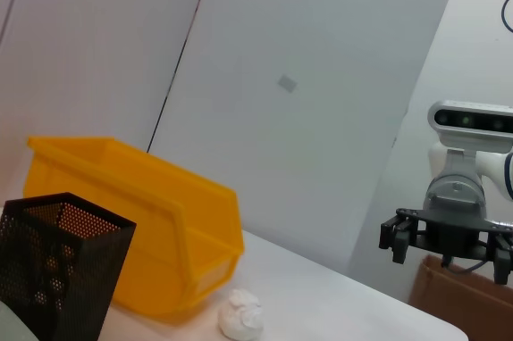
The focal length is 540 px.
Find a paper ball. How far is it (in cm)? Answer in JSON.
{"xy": [240, 314], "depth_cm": 54.4}
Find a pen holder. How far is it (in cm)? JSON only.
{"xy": [58, 270], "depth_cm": 38.0}
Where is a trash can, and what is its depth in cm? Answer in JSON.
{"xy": [88, 274], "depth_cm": 39.6}
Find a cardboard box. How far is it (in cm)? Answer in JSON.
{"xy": [473, 300], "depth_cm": 225.7}
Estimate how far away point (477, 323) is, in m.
2.254
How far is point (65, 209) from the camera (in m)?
0.457
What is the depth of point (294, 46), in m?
0.909
